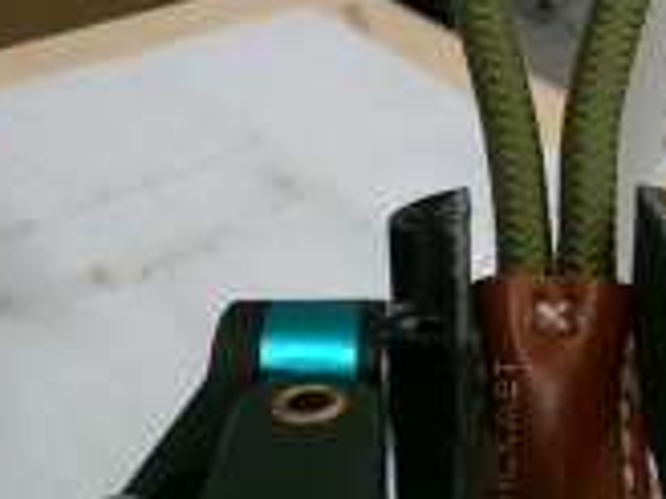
The distance between the lens and the surface at (136,391) is 332 mm.
From the viewpoint of this photo, the surface at (351,452) is 68 mm away.
The distance between the lens and the surface at (424,111) is 488 mm.
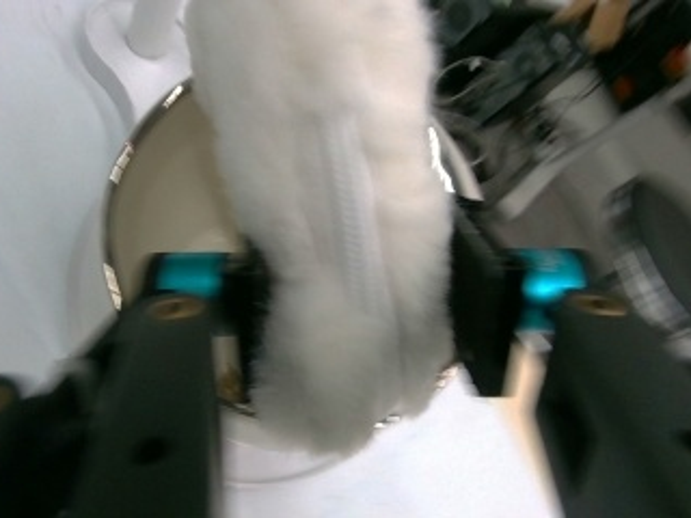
The distance between the lens and the surface at (76,115) is 216 mm.
From the viewpoint of this photo, the surface at (495,132) is 1722 mm away.
The distance between the lens and the surface at (184,139) is 158 mm.
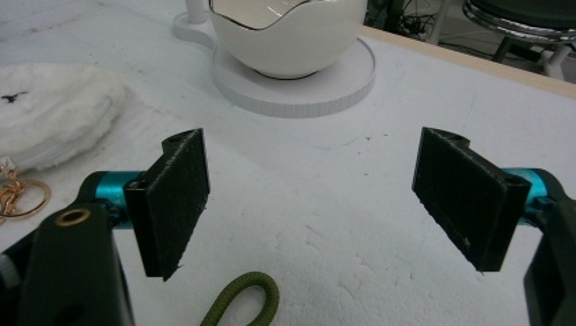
The distance between the lens and the surface at (184,147) is 93 mm.
From the viewpoint of this photo, the surface at (434,224) is 188 mm away.
The distance between the lens and the surface at (454,56) is 352 mm.
